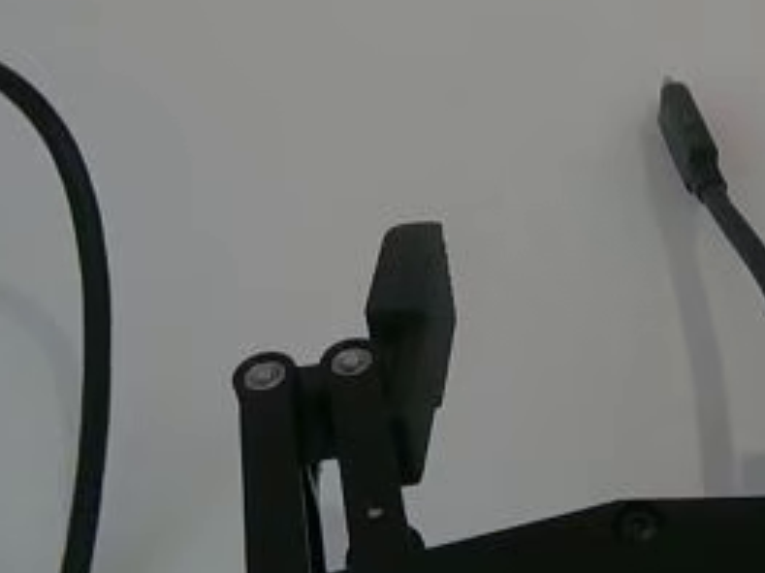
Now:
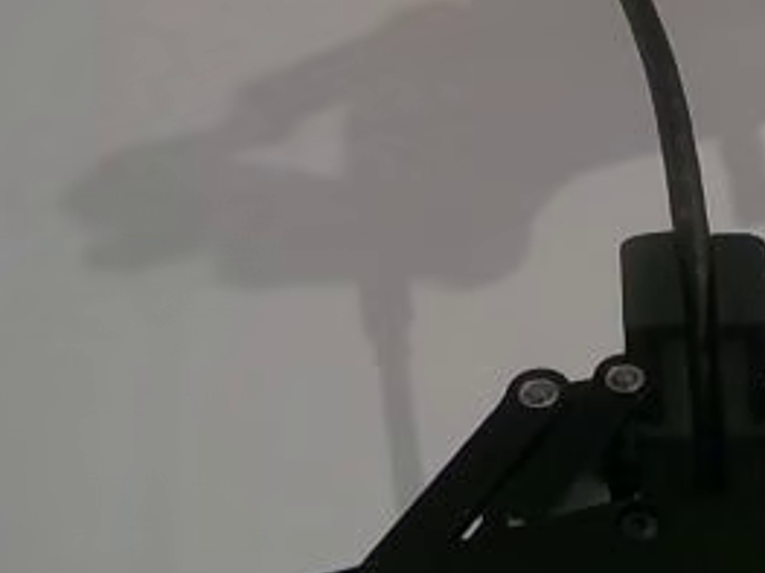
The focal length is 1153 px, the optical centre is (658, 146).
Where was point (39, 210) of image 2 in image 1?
[475, 190]
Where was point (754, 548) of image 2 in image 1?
on the gripper
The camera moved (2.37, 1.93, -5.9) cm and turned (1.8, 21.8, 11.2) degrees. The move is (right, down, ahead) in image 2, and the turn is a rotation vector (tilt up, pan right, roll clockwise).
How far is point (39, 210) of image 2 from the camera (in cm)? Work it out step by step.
Same point in image 1: (475, 190)
Lens distortion: small
Corrected for the turn = (475, 190) rotated by (-1.8, -21.8, -11.2) degrees = (-9, 323)
Parallax in y = 323 − 210 = 113 px
Pixels from centre = 323 − 146 = 177 px
Depth = (focal length × move down − pixels from centre × move ahead) ÷ parallax = (1153 × 1.93 − 177 × (-5.9)) ÷ 113 = (2225.29 − (-1044.3)) ÷ 113 = 3269.59 ÷ 113 = 28.9 cm
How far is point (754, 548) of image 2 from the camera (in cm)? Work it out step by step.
Same point in image 1: it moves with the camera, so can't triangulate
Depth ≈ 11.1 cm
